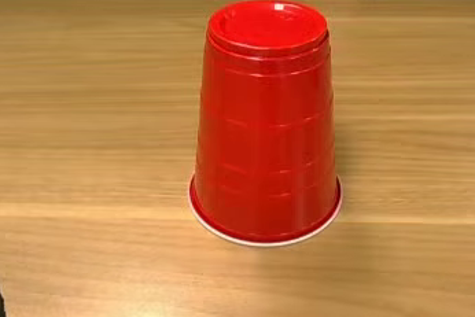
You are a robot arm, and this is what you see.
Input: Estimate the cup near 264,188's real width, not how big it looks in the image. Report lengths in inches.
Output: Approximately 2.8 inches.
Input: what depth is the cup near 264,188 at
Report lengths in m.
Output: Approximately 0.284 metres.
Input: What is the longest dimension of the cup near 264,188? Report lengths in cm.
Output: Approximately 13.4 centimetres.
